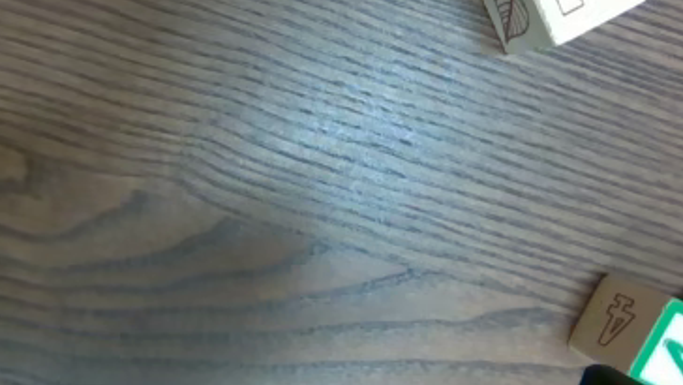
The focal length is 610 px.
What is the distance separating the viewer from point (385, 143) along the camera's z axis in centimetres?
20.8

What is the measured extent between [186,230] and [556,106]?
0.132 meters

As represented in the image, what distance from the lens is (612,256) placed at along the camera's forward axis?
0.758ft

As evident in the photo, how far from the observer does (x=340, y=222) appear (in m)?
0.207

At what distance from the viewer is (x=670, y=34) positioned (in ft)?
0.744

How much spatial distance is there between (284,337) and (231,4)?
0.111m

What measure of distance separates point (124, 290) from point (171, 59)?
0.253 feet

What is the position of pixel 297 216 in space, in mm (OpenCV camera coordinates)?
(-15, 8, 204)

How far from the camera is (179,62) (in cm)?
19.0

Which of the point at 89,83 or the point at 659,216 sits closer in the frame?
the point at 89,83

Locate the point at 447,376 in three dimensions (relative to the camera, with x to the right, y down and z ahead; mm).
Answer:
(36, 64, 222)

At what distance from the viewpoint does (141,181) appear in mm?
191

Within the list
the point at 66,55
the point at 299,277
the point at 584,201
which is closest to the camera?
the point at 66,55

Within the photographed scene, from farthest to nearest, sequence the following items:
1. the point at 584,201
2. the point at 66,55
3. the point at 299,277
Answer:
the point at 584,201 → the point at 299,277 → the point at 66,55

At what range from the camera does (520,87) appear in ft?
0.711

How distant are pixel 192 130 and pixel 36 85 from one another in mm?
51

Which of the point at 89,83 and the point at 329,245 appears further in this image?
the point at 329,245

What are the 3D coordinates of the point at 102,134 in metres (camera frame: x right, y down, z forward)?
(-0.077, -0.019, 0.186)

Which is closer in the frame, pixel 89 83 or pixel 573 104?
pixel 89 83

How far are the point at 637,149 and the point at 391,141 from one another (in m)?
0.087

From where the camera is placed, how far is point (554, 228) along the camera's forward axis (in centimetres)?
22.5

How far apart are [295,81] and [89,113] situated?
0.067 m

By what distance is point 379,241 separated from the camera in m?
0.211
